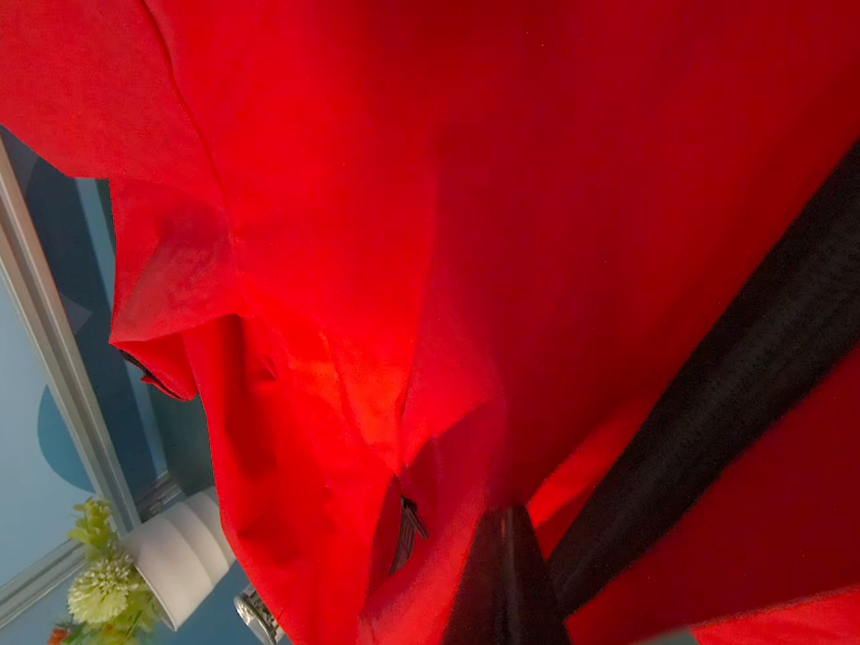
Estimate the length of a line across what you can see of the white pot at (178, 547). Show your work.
Physical size ≈ 11.3 cm
Edges: (164, 510), (212, 589)
Size in the image = √((212 - 164)² + (589 - 510)²) = 92 px
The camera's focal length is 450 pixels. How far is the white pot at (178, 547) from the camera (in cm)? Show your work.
Depth = focal length × physical size / size in the image = 450 × 11.3 / 92 = 55.3 cm
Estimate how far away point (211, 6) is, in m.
0.115
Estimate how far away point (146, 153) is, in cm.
16.3
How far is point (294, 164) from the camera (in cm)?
13.0
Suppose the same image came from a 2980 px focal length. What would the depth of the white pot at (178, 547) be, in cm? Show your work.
Depth = focal length × physical size / size in the image = 2980 × 11.3 / 92 = 366.0 cm
